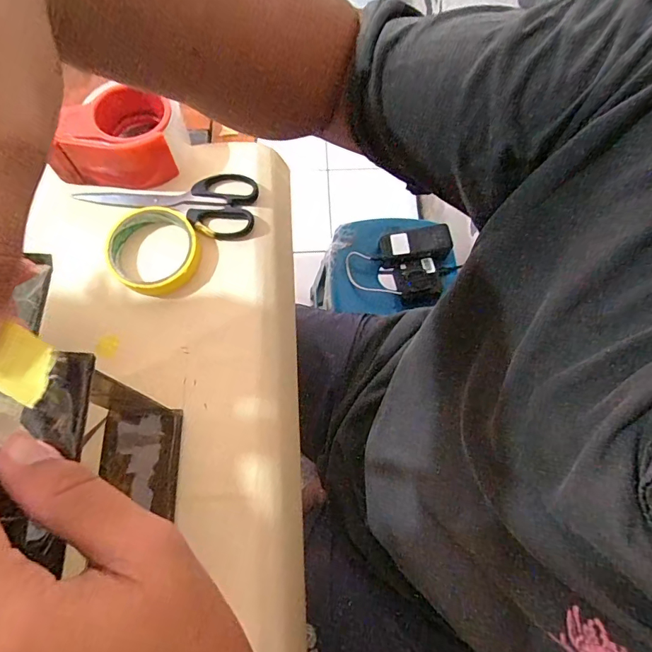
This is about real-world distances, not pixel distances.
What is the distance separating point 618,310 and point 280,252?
0.332m

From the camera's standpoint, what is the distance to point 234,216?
0.451m

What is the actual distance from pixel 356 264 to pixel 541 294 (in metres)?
0.572

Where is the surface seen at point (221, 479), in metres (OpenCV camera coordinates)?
(-0.092, 0.135, 0.375)

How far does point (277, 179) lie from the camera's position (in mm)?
488

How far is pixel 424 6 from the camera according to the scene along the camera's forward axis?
1298 mm

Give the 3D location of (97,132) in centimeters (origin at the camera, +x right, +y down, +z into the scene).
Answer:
(-22.4, -19.0, 41.8)

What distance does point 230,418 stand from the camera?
1.281ft

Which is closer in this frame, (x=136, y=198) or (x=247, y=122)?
(x=247, y=122)

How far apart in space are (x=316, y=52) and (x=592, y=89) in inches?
6.85

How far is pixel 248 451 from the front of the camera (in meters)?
0.387

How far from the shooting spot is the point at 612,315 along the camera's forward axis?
20.5 centimetres

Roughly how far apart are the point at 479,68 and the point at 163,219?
0.332 m

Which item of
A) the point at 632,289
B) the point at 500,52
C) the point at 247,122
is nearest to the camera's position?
the point at 632,289

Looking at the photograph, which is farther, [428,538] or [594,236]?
[428,538]

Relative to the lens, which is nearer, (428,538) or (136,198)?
(428,538)

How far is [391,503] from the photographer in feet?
1.368

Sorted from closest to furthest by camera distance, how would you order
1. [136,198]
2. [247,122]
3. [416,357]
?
[247,122] → [416,357] → [136,198]

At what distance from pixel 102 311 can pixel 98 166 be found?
15.6cm

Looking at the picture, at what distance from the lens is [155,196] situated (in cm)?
45.8

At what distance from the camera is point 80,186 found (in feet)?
1.524

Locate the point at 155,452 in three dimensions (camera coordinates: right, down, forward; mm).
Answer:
(-150, 112, 375)

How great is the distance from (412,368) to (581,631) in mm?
228
